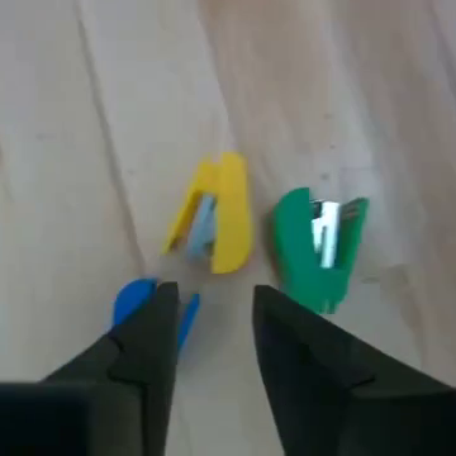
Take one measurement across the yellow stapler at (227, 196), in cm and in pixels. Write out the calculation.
Real size ≈ 3.3 cm
Edge pixels: (204, 255), (243, 159)
Size in pixels = sqrt((243 - 204)^2 + (255 - 159)^2) = 104 px
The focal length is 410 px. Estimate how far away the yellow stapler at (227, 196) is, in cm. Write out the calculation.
Depth = focal length * real size / size in pixels = 410 * 3.3 / 104 = 13.0 cm
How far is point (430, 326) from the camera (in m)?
0.135
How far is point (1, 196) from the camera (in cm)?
15.7
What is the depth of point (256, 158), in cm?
14.6
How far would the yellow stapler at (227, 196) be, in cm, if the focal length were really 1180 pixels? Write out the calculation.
Depth = focal length * real size / size in pixels = 1180 * 3.3 / 104 = 37.4 cm
